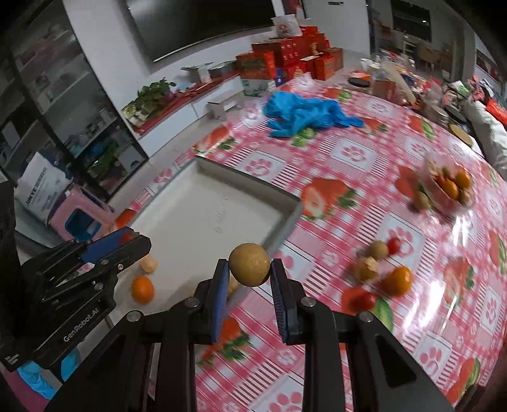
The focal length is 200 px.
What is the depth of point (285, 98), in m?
0.404
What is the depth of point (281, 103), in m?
0.392
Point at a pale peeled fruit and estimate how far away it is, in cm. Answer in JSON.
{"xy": [148, 263], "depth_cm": 24.1}
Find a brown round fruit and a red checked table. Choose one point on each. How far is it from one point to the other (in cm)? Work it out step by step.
Brown round fruit: at (249, 264), depth ≈ 10.9 cm
Red checked table: at (364, 165), depth ≈ 28.0 cm
Offset across the image ≈ 22.7 cm
Depth offset = 28.0 - 10.9 = 17.1 cm
Straight-line distance = √(offset across the image² + depth offset²) = √(22.7² + 17.1²) = 28.4 cm
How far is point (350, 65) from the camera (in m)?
2.058
